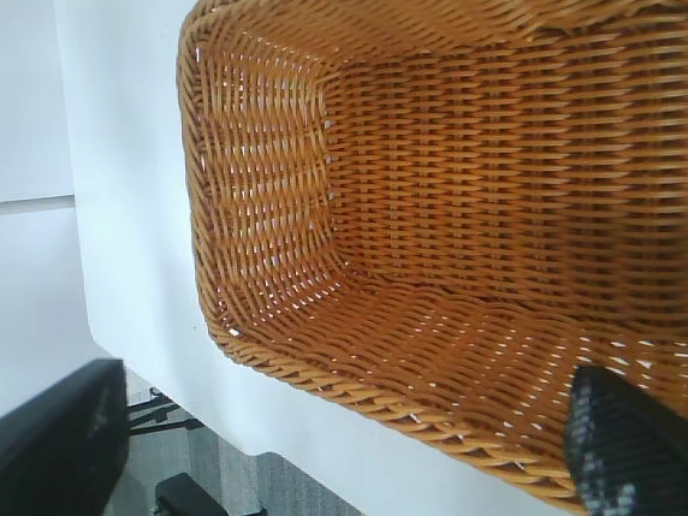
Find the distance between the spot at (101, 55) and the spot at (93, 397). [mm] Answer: Around 588 millimeters.
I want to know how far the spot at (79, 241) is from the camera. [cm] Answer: Looks like 77.8 centimeters.
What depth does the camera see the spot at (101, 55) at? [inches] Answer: Maybe 24.1 inches.
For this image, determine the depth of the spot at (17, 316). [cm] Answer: Its depth is about 80.3 centimeters.
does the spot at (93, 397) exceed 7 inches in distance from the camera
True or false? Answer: False
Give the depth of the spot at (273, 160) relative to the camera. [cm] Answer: About 34.9 centimeters from the camera.
